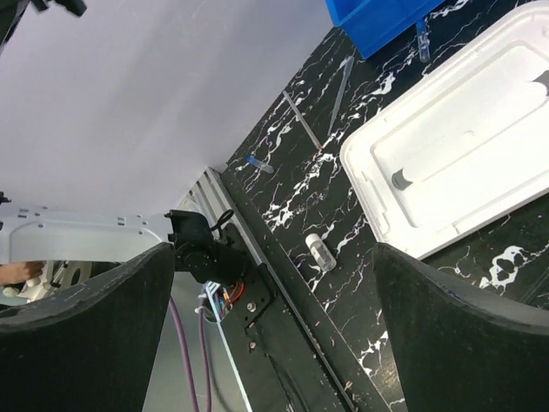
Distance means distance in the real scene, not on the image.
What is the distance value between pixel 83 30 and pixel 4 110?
0.635 ft

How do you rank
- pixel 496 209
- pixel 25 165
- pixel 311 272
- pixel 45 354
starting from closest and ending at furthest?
pixel 45 354, pixel 496 209, pixel 311 272, pixel 25 165

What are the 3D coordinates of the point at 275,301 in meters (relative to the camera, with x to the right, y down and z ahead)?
(0.001, 0.140, 0.496)

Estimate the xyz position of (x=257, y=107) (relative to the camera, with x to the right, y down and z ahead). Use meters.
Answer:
(-0.038, -0.214, 0.745)

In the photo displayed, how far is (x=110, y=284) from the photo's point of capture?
3.82 inches

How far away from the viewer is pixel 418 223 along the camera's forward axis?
0.392m

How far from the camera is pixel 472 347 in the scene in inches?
2.91

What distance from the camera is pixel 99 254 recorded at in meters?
0.423

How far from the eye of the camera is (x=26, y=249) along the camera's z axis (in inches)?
14.80

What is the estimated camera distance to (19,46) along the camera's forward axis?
545mm

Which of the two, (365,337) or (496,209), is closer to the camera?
(496,209)

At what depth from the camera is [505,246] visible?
326 millimetres

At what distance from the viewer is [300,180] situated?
1.860 feet

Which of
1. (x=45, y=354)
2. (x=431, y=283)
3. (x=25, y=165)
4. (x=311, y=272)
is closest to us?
(x=45, y=354)

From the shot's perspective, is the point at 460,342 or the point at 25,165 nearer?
the point at 460,342

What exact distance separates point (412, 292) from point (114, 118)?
2.257ft

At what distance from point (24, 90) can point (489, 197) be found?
0.712 m

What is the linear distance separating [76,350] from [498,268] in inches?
14.18

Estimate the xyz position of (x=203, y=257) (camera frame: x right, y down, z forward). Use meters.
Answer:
(-0.100, 0.072, 0.478)

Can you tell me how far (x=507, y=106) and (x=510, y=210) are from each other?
129mm

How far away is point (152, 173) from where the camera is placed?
75.8cm

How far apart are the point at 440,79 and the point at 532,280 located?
272 millimetres

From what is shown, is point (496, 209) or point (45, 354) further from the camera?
point (496, 209)
